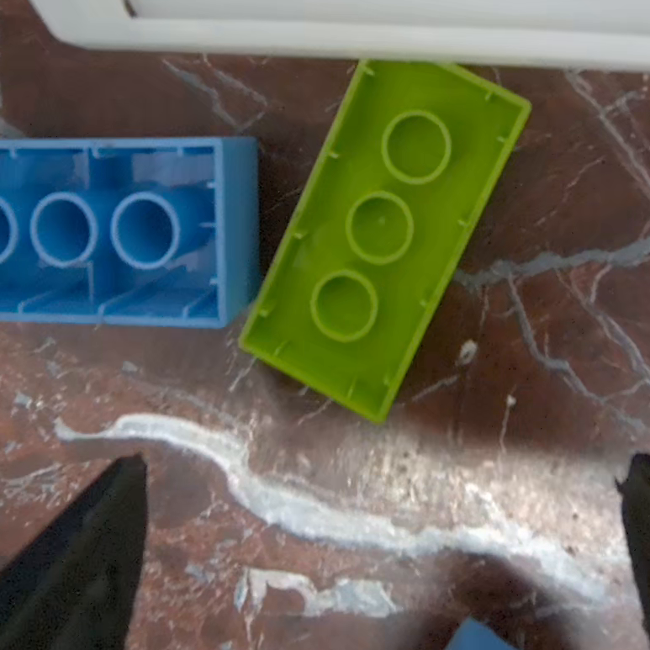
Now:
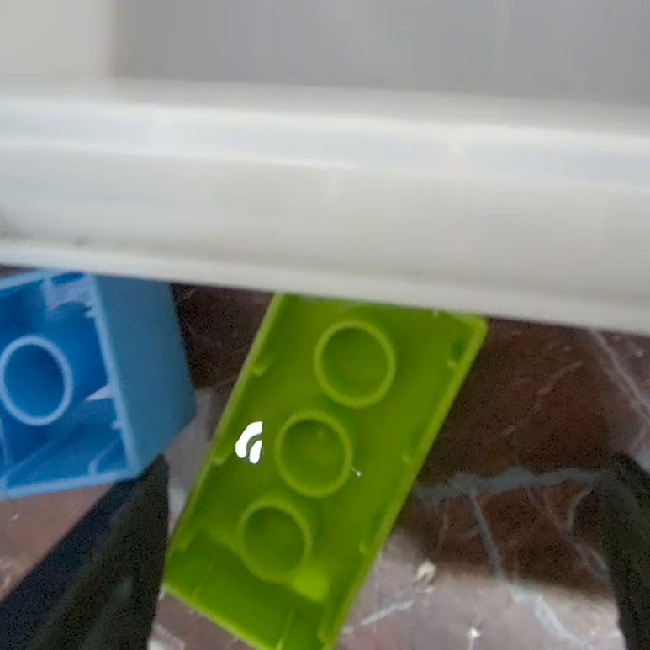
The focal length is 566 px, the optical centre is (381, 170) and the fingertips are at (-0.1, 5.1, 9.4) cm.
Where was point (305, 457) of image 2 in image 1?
[371, 235]
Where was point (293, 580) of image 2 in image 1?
[361, 338]
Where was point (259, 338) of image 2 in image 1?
[334, 127]
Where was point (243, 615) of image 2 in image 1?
[317, 371]
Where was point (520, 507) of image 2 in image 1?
[551, 286]
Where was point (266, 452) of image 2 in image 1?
[339, 228]
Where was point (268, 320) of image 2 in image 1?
[343, 108]
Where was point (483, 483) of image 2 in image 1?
[519, 268]
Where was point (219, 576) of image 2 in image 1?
[297, 340]
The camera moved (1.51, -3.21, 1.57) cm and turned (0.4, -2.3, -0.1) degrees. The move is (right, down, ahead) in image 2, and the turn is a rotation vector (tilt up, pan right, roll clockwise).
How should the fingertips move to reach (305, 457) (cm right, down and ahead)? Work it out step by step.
In image 1: (371, 235)
Lens distortion: small
With the camera's turn undone = (371, 235) rotated by (-0.4, 2.3, 0.1) degrees = (394, 239)
Parallax in y = 239 − 457 = -218 px
Pixels from centre = 239 − 170 = 69 px
Depth = (focal length × move down − pixels from centre × move ahead) / parallax = (566 × (-3.21) − 69 × 1.57) / (-218) = (-1816.86 − 108.33) / (-218) = -1925.19 / (-218) = 8.8 cm
Right of the camera ≈ -1.2 cm
Down from the camera ≈ 4.2 cm
From the fingertips = (right, down, depth) − fingertips = (-1.2, 4.2, 8.8) − (-0.1, 5.1, 9.4) = (-1.1, -0.9, -0.6) cm
Would the fingertips close on that exact spot? maybe
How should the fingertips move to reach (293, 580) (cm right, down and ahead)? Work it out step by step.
In image 1: (361, 338)
Lens distortion: small
With the camera's turn undone = (361, 338) rotated by (-0.4, 2.3, 0.1) degrees = (383, 342)
Parallax in y = 342 − 580 = -238 px
Pixels from centre = 342 − 170 = 172 px
Depth = (focal length × move down − pixels from centre × move ahead) / parallax = (566 × (-3.21) − 172 × 1.57) / (-238) = (-1816.86 − 270.04) / (-238) = -2086.9 / (-238) = 8.8 cm
Right of the camera ≈ -1.4 cm
Down from the camera ≈ 6.0 cm
From the fingertips = (right, down, depth) − fingertips = (-1.4, 6.0, 8.8) − (-0.1, 5.1, 9.4) = (-1.3, 0.9, -0.6) cm
Would the fingertips close on that exact spot? yes
